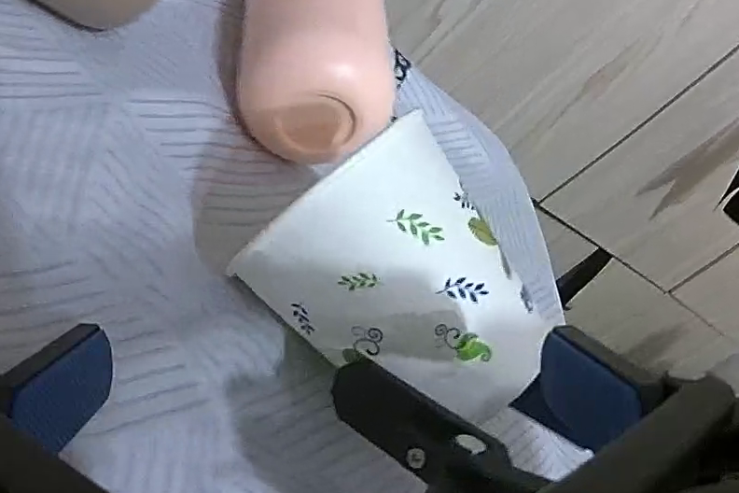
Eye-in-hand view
Looking at the picture, what's the actual width of the white leaf-print paper cup, in inches? -> 2.1 inches
Estimate the camera's range to the white leaf-print paper cup. [inches] -> 6.6 inches
